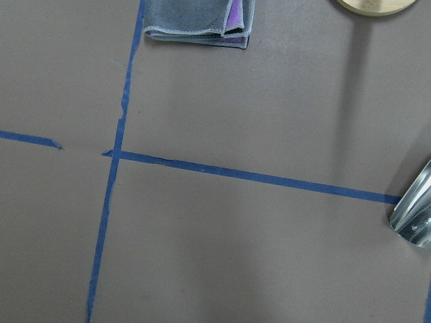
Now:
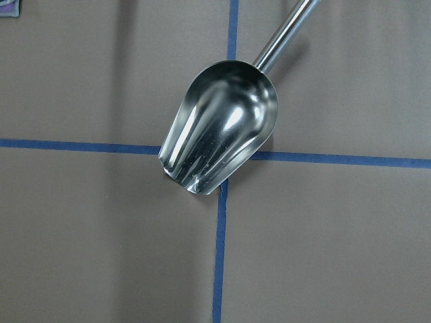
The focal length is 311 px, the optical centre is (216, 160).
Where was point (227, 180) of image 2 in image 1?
out of view
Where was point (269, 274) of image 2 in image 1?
out of view
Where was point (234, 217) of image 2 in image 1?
out of view
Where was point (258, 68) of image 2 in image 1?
out of view
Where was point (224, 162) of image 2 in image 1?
out of view
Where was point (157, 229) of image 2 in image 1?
[370, 273]
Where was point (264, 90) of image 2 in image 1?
out of view
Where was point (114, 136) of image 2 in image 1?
[334, 178]
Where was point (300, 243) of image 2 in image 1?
out of view
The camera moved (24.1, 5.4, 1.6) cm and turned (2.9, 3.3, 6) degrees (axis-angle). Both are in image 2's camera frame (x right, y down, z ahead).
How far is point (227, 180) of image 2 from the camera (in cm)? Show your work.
Match in image 1: out of view, so can't triangulate
Estimated depth ≈ 35.3 cm
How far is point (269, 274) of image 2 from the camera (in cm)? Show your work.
Match in image 1: out of view, so can't triangulate
Estimated depth ≈ 34.3 cm
